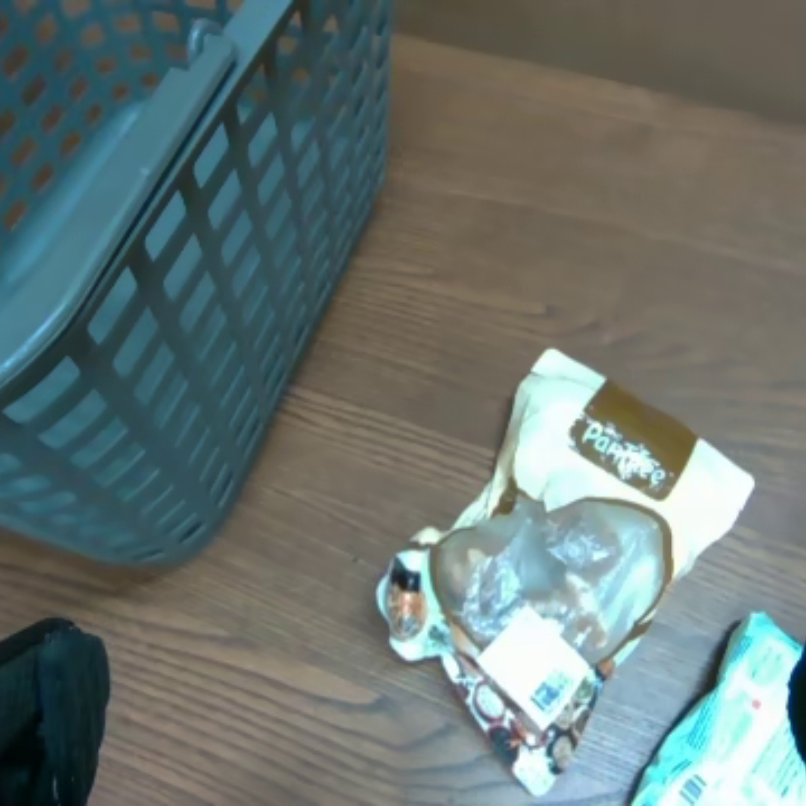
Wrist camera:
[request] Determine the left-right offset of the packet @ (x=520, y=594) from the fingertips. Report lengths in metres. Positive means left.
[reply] -0.042
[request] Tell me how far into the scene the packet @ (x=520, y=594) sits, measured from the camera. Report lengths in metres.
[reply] 0.387
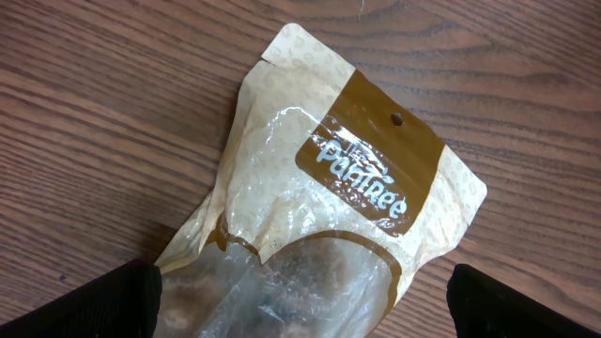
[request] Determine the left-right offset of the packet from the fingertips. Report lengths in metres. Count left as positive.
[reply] -0.022
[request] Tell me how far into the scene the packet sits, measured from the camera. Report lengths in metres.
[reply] 0.152
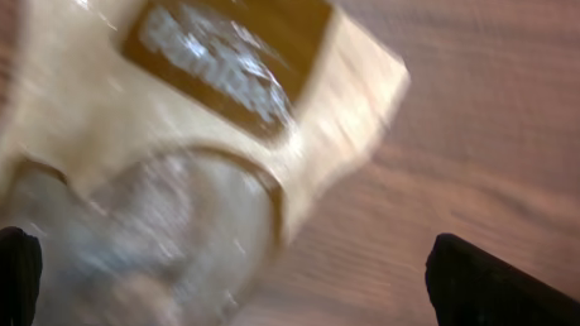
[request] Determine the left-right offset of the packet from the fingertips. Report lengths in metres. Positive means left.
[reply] +0.007
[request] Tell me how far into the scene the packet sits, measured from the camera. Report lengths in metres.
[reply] 0.145
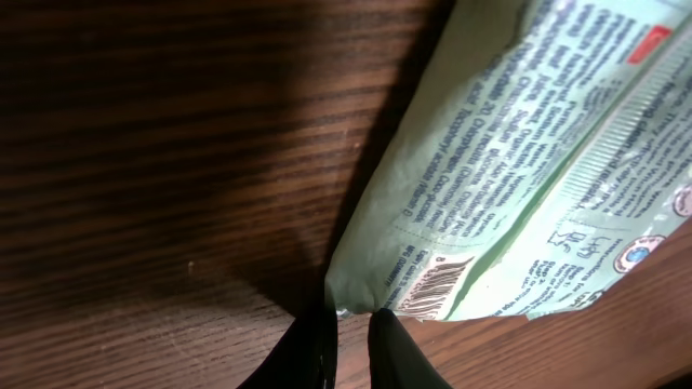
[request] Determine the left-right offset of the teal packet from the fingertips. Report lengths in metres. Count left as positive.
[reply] -0.036
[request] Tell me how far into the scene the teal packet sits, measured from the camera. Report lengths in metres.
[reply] 0.069
